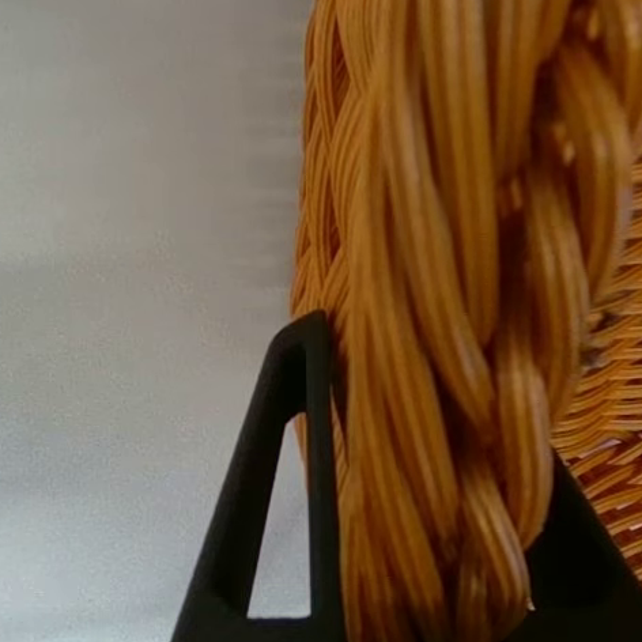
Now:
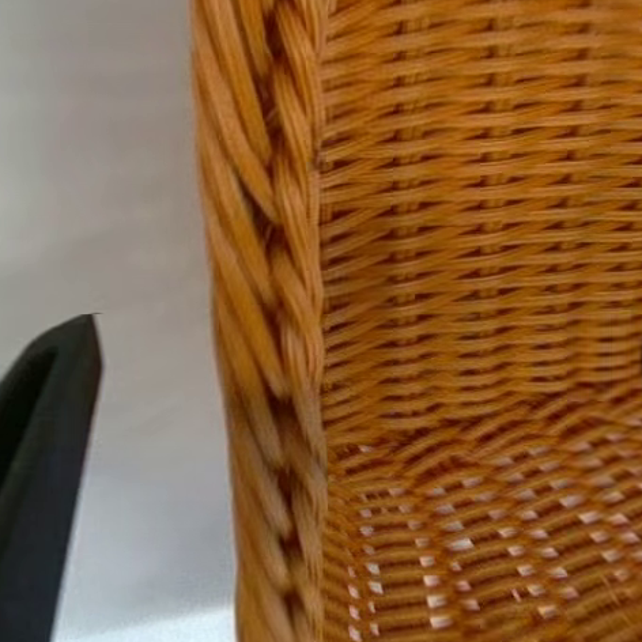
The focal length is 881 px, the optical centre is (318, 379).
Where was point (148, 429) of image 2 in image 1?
[160, 440]
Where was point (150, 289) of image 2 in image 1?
[165, 289]
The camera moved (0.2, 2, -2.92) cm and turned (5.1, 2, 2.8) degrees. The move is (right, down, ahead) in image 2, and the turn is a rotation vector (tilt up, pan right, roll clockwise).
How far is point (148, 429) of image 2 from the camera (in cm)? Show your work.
Match in image 1: (160, 440)
Lens distortion: small
Corrected for the turn = (160, 440) rotated by (-5.1, -2, -2.8) degrees = (131, 529)
Parallax in y = 529 - 429 = 100 px
Pixels from centre = 529 - 379 = 150 px
Depth = (focal length · move down - pixels from centre · move ahead) / parallax = (881 · 2 - 150 · (-2.92)) / 100 = (1762 - (-438)) / 100 = 2200 / 100 = 22.0 cm
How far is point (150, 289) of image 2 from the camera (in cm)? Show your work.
Match in image 1: (165, 289)
Lens distortion: small
Corrected for the turn = (165, 289) rotated by (-5.1, -2, -2.8) degrees = (132, 376)
Parallax in y = 376 - 289 = 87 px
Pixels from centre = 376 - 379 = -3 px
Depth = (focal length · move down - pixels from centre · move ahead) / parallax = (881 · 2 - (-3) · (-2.92)) / 87 = (1762 - 8.76) / 87 = 1753.24 / 87 = 20.2 cm
